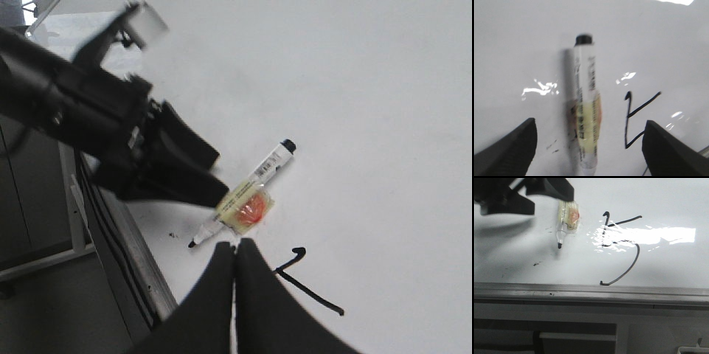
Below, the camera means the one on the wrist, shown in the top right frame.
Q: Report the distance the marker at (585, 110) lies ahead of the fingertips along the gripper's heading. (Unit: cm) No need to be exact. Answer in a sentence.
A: Along the gripper's pointing direction, the marker at (585, 110) lies ahead of the fingertips by 2 cm.
